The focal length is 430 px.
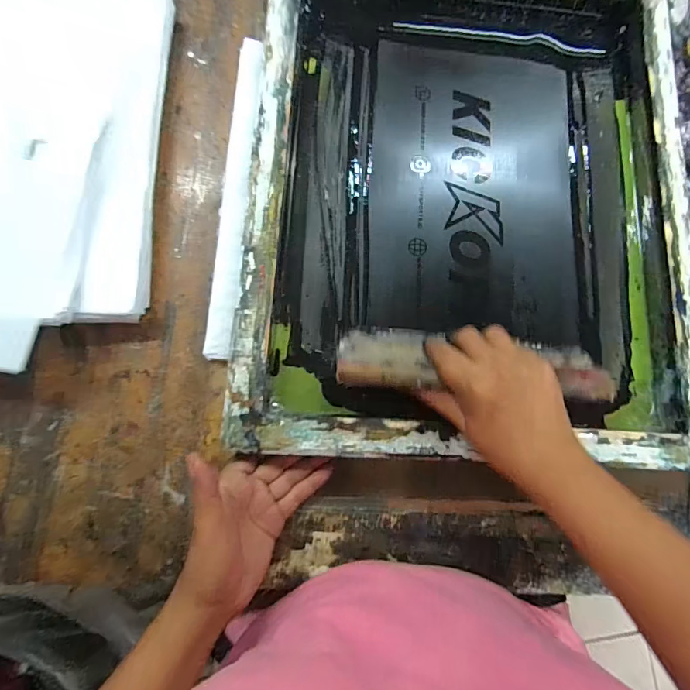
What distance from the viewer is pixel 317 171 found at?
457mm

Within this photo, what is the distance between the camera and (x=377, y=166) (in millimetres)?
460

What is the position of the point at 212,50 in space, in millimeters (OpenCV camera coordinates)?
(-150, -338, 477)

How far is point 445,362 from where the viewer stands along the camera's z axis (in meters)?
0.35

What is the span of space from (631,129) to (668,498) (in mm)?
411

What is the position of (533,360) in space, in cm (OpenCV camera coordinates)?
(15.2, 1.1, 33.9)

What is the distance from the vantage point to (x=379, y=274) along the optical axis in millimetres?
451

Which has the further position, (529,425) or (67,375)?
(67,375)

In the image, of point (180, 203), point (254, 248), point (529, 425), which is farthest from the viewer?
point (180, 203)

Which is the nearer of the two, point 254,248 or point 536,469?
point 536,469

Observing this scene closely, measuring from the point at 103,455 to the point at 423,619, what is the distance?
31.7 centimetres

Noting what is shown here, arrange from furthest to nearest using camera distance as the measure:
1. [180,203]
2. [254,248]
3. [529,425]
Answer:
1. [180,203]
2. [254,248]
3. [529,425]

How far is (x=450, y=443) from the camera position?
1.296ft

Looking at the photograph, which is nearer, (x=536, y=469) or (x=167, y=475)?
(x=536, y=469)

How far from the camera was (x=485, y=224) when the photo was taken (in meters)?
0.46

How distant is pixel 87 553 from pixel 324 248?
1.162 ft

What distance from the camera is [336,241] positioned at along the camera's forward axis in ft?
1.48

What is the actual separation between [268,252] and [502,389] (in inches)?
9.51

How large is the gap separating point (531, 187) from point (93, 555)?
56.9 cm

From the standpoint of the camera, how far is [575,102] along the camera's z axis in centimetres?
47.0

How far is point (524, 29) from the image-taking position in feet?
1.60

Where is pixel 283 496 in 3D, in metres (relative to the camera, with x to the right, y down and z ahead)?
(-0.054, 0.137, 0.421)

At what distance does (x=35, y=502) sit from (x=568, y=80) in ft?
2.35
